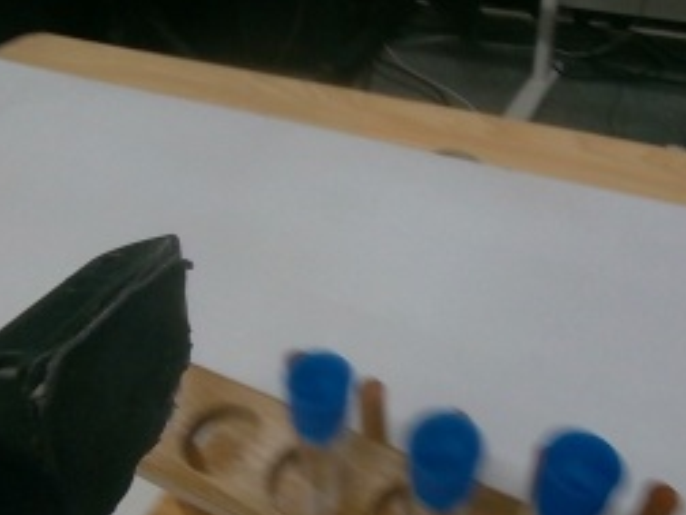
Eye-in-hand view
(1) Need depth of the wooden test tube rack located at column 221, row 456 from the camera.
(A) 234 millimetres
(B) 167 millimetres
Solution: (B)
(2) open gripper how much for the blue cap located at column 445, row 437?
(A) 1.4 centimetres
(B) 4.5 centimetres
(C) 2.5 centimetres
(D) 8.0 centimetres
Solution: (A)
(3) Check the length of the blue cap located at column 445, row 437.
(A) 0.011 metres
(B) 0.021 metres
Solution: (B)
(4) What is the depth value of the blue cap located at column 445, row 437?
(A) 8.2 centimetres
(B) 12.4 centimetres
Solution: (B)
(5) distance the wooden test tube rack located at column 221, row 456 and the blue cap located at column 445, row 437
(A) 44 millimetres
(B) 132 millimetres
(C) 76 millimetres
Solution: (C)
